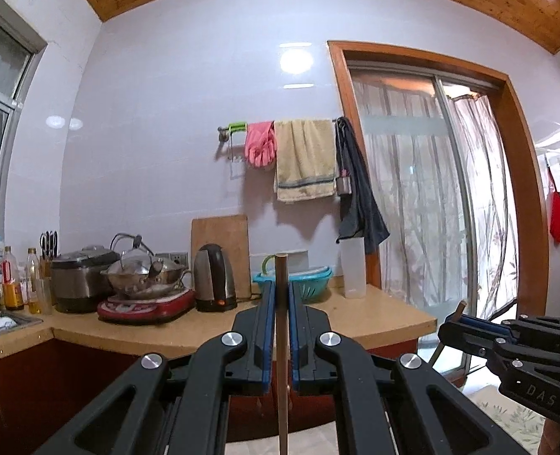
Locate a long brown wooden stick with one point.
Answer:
(282,374)

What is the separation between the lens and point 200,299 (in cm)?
83.5

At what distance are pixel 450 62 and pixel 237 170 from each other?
158.2 cm

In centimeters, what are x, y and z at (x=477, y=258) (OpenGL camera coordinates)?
(118.1, -18.6, -120.8)

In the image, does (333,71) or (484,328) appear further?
(333,71)

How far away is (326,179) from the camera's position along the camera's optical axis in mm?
1053

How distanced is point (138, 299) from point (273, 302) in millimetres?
814

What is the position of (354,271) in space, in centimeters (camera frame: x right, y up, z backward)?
(26.1, -15.2, -87.0)

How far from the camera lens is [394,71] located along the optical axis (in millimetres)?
1307

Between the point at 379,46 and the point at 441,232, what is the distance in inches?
45.82

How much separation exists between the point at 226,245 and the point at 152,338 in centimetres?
55.2

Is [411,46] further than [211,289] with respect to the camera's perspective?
Yes

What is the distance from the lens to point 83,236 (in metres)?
1.127

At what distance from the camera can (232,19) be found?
1.215m

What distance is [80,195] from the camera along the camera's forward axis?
1.147m

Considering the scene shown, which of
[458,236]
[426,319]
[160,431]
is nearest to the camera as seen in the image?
[160,431]

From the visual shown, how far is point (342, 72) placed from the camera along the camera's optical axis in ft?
3.763

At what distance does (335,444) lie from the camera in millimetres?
372
